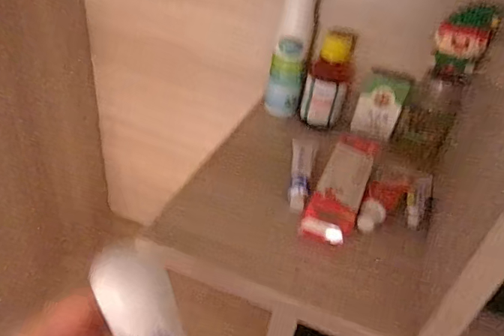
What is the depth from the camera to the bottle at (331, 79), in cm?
48.0
